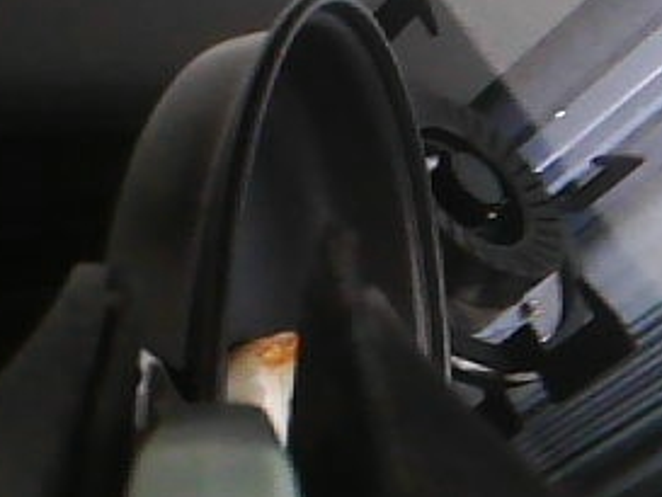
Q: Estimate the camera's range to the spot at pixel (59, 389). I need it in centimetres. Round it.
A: 10 cm or so.
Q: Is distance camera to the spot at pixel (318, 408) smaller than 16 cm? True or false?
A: True
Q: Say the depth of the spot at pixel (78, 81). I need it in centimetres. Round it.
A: Depth: 50 cm.
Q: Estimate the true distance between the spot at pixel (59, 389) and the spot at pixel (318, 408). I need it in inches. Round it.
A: Just about 1 in.
